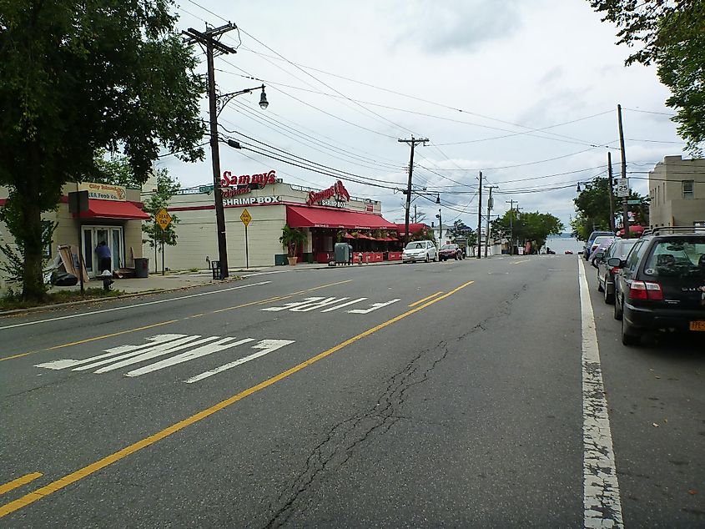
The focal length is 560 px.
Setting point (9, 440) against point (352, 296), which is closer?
point (9, 440)

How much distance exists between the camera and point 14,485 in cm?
380

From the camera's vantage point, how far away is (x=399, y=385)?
620cm

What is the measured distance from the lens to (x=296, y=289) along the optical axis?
17859 millimetres

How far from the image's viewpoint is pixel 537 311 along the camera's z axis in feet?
39.5

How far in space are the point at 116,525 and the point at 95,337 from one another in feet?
23.2

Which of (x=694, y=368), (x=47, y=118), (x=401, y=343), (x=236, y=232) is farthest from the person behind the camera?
(x=236, y=232)

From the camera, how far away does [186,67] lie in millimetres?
16109

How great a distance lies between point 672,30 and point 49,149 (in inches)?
538

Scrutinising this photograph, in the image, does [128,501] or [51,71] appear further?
[51,71]

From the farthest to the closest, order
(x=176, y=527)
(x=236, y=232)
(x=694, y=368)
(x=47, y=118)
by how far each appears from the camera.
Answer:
1. (x=236, y=232)
2. (x=47, y=118)
3. (x=694, y=368)
4. (x=176, y=527)

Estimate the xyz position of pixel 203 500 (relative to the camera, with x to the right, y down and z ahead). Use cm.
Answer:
(-96, 152, 357)

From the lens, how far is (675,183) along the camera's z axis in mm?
43688

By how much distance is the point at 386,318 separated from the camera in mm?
11195

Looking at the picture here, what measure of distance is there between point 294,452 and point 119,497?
1.28 metres

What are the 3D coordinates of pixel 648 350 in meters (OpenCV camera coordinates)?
(4.26, 1.24, 7.99)

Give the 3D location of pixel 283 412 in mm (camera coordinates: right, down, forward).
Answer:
(-657, 1406, 5270)

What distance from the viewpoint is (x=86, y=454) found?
432 cm

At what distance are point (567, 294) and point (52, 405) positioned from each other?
13298mm

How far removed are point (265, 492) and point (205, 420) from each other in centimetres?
161

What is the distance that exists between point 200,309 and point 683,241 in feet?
33.3

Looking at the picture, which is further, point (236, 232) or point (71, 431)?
point (236, 232)

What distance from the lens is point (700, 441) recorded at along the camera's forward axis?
4.53 metres
